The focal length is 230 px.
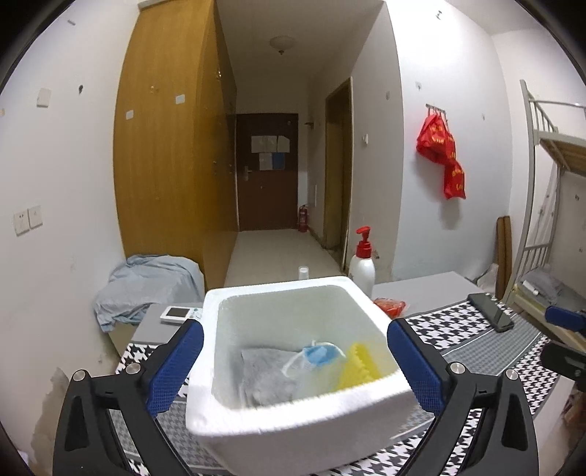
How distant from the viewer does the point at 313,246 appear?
3.18 metres

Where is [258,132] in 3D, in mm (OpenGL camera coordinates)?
(-609, 2051, -3357)

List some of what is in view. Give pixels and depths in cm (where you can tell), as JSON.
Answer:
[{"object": "pale blue face mask", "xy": [321, 354]}, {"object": "grey knitted cloth", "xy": [266, 374]}, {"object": "white foam box", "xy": [366, 403], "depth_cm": 11.2}, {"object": "yellow ridged sponge", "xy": [357, 366], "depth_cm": 18.8}]

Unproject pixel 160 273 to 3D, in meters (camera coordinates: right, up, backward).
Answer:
(-0.768, -0.107, -1.127)

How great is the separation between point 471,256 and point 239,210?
3.47 m

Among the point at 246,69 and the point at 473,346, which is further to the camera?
the point at 246,69

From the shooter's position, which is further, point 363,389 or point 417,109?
point 417,109

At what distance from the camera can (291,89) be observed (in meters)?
3.14

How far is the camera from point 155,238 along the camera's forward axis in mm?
1257

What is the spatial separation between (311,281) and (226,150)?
269.5cm

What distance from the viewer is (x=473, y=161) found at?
4.212ft

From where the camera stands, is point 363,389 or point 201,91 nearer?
point 363,389

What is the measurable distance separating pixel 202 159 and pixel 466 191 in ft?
6.56

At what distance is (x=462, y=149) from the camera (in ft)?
4.06

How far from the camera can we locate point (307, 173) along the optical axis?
3.74 meters

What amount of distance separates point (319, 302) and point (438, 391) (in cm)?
20.9

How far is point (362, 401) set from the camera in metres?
0.11

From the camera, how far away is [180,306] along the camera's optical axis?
0.48 m
